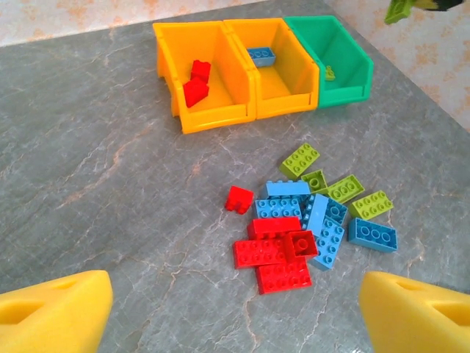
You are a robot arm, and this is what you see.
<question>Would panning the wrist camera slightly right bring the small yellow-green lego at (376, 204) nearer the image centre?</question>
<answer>yes</answer>
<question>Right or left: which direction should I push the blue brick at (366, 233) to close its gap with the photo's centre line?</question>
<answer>left</answer>
